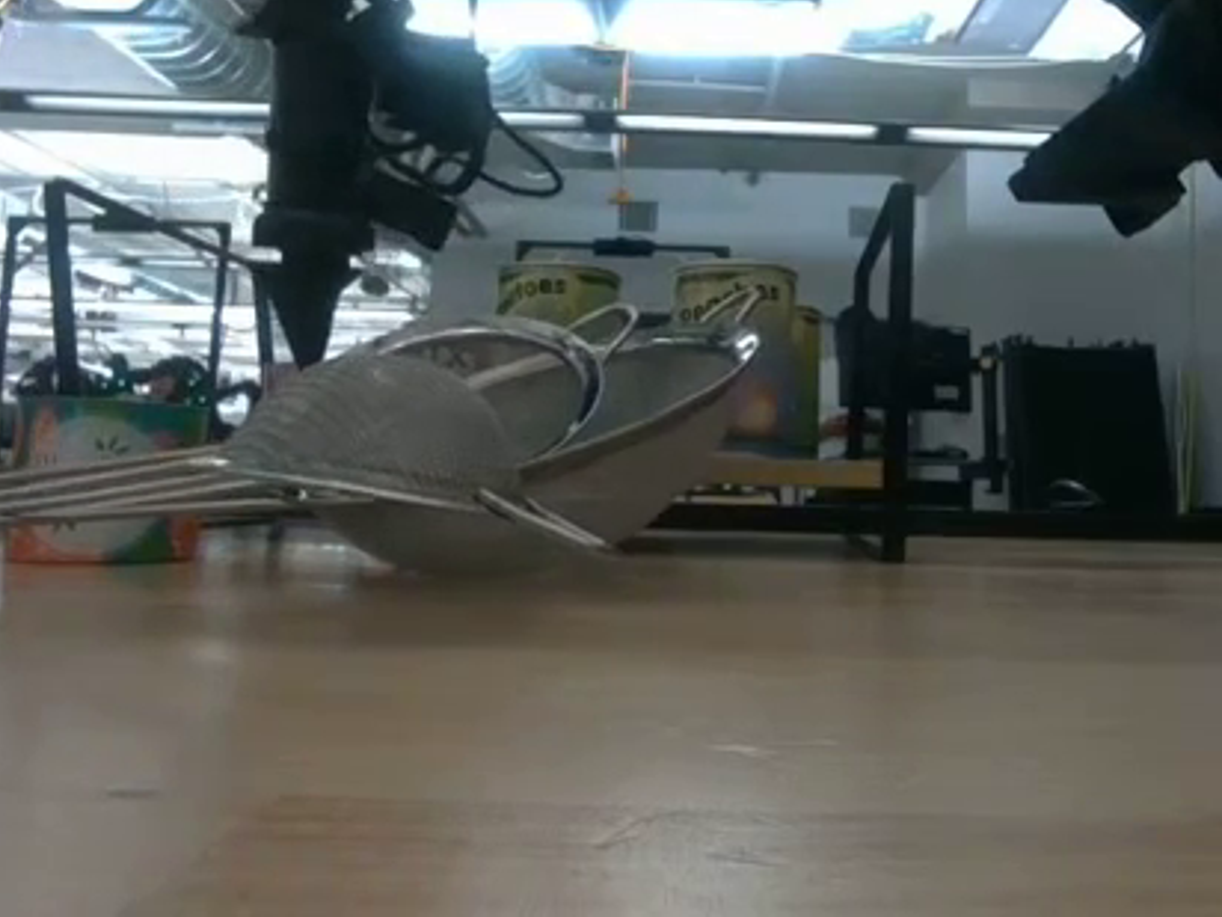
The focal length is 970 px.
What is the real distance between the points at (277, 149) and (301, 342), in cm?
11.5
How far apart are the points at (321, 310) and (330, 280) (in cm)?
2.0
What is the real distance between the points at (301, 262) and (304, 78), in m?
0.108
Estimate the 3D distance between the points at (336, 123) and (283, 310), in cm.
11.5
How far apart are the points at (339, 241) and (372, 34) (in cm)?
16.7
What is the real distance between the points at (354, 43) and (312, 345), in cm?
18.3
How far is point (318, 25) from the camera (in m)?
0.565
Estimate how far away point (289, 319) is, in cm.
58.0
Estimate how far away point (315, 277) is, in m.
0.583
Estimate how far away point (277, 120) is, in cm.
57.4
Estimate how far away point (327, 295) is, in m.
0.584
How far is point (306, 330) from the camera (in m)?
0.587
